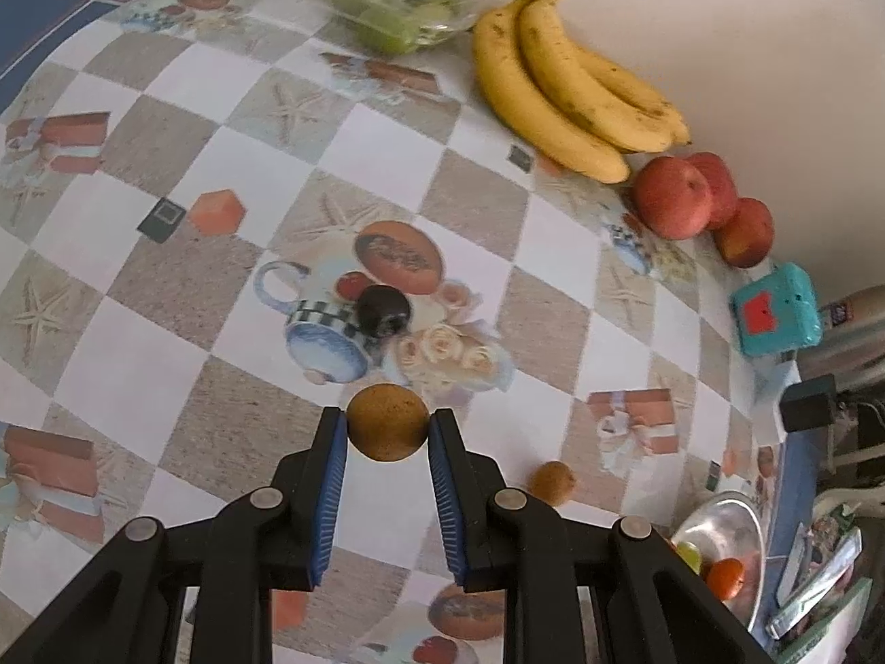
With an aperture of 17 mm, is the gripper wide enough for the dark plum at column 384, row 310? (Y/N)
N
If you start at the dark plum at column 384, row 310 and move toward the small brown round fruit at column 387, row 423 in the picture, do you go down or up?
down
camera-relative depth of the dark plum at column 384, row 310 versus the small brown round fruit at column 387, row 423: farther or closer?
farther
